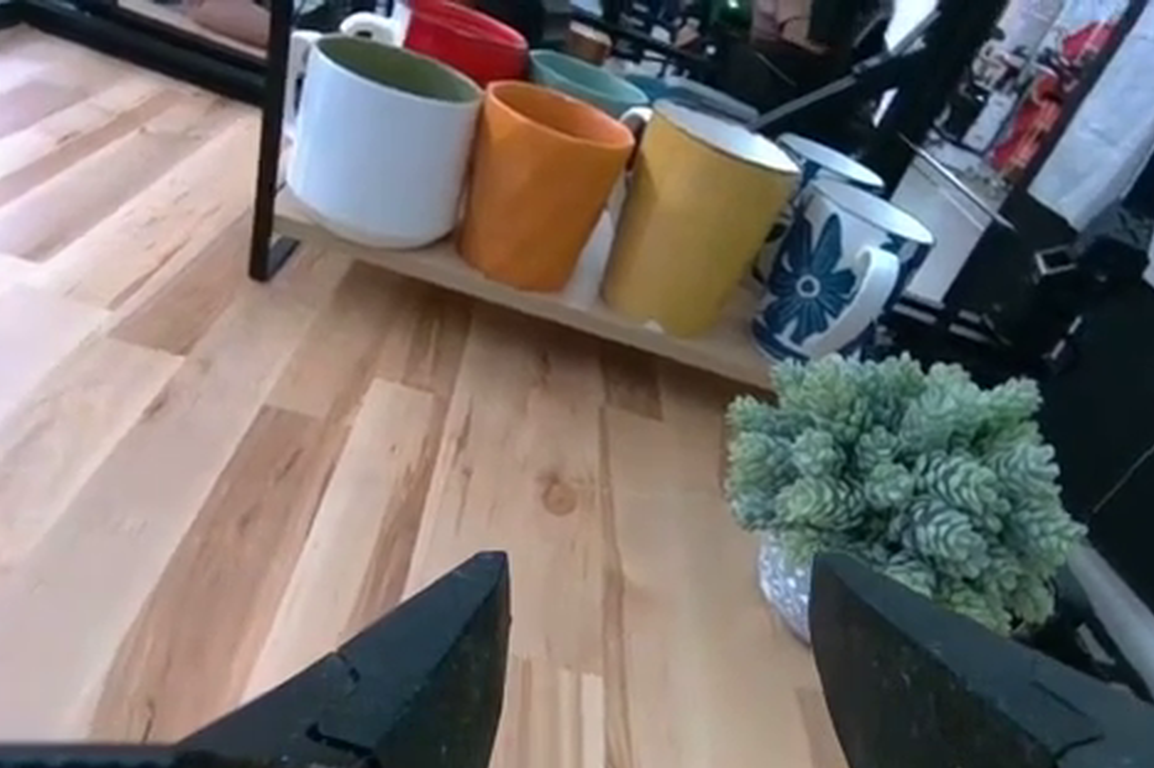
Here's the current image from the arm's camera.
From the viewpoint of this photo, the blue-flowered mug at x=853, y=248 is 46.8 cm away.
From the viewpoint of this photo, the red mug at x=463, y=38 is 50.7 cm away.
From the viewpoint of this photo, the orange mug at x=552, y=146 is 42.5 cm away.
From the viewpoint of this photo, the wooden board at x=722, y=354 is 51.7 cm away.
